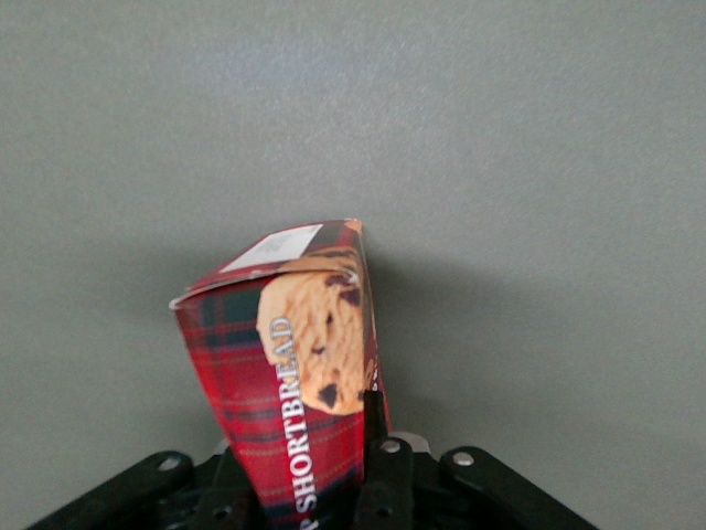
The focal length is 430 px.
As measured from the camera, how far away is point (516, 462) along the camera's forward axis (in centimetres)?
18.1

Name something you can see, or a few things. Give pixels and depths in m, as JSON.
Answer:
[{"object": "box", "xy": [289, 363], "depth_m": 0.083}]

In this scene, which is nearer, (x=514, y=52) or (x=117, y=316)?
(x=514, y=52)

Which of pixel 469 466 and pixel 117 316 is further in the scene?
pixel 117 316

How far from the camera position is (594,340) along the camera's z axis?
17.2 cm

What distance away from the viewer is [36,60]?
0.496ft

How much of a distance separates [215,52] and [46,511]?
0.204 meters

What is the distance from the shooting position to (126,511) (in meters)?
0.093

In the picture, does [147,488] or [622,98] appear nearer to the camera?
[147,488]

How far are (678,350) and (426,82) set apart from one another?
0.147 m

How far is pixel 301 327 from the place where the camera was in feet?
0.271

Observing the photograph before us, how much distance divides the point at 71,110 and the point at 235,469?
0.139m

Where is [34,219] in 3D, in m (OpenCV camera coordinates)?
(-0.123, -0.020, 0.162)

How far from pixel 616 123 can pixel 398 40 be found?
8.4 centimetres

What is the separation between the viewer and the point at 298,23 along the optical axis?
148mm

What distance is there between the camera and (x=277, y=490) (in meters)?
0.088

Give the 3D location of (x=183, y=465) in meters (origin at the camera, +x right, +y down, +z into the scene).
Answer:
(-0.044, 0.050, 0.109)

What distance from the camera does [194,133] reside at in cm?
15.5
